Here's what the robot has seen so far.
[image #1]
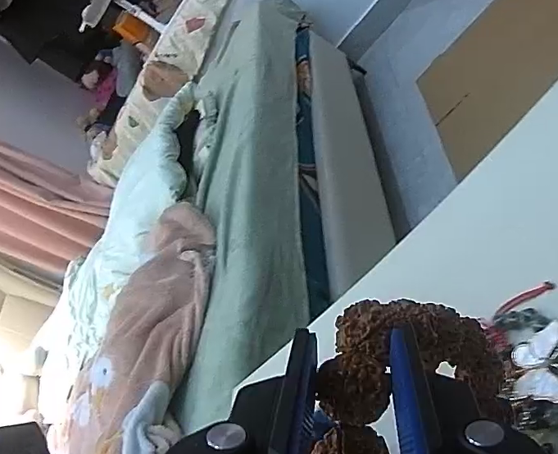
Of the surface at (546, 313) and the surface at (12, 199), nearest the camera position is the surface at (546, 313).
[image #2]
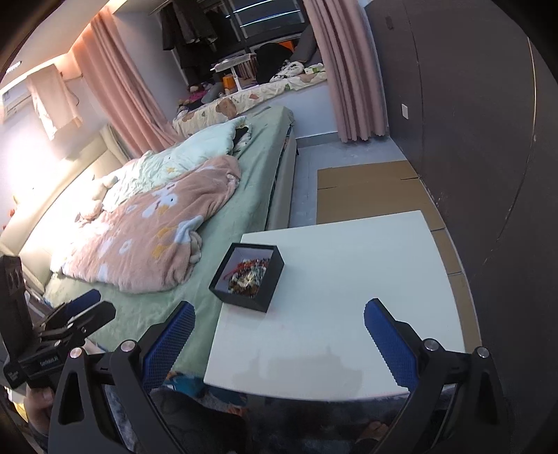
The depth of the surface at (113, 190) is one hundred eighteen centimetres.
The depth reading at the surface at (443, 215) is eighty-six centimetres.
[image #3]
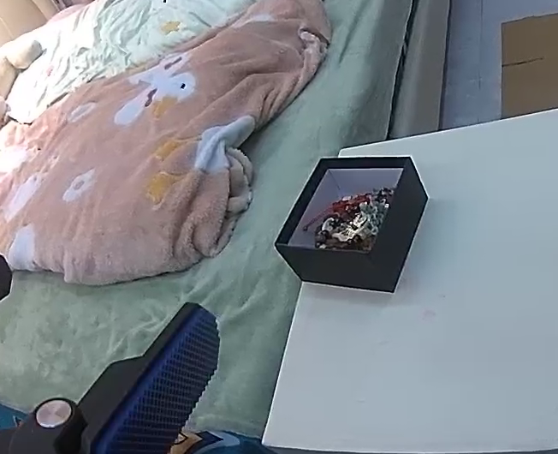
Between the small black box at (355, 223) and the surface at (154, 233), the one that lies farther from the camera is the surface at (154, 233).
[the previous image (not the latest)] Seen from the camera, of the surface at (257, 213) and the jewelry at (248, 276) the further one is the surface at (257, 213).
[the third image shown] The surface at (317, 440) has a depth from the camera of forty-one centimetres.
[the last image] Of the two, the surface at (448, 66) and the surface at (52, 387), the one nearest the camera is the surface at (52, 387).
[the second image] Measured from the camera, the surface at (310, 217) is one hundred nineteen centimetres away.
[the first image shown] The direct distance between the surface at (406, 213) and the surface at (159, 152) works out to fifty-eight centimetres.
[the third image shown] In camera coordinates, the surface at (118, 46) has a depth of one hundred thirty-two centimetres.
